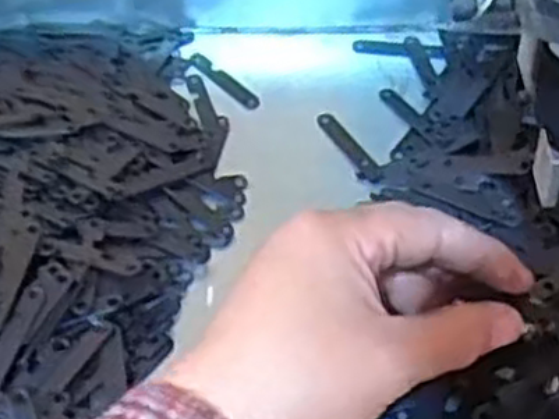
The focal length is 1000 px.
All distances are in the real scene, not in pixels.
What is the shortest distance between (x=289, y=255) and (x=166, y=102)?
20.6 cm

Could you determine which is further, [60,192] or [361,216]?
[60,192]

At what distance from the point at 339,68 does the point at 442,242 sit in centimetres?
20.8

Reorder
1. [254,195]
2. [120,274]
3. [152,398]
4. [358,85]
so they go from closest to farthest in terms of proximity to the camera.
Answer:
[152,398]
[120,274]
[254,195]
[358,85]

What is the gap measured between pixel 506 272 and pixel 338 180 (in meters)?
0.140

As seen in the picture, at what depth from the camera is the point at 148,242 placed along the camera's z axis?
0.435 meters

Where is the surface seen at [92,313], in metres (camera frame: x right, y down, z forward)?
(-0.073, 0.041, 0.398)

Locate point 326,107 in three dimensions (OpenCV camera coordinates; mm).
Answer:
(24, -51, 506)

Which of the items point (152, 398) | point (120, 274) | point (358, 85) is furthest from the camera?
point (358, 85)

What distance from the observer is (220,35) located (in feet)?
1.795

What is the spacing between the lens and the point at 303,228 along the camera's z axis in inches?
12.75

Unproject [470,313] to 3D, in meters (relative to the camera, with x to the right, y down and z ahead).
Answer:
(0.066, 0.036, 0.339)

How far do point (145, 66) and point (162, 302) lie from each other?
0.521 feet

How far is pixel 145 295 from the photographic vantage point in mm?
414

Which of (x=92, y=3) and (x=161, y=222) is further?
(x=92, y=3)

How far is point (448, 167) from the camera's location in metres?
0.456

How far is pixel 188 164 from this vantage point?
1.556ft

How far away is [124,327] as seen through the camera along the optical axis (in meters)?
0.399

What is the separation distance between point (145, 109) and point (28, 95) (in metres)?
0.056

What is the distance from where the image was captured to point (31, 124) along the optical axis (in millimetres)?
478

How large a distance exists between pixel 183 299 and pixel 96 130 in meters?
0.106

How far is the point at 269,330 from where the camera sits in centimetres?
30.6
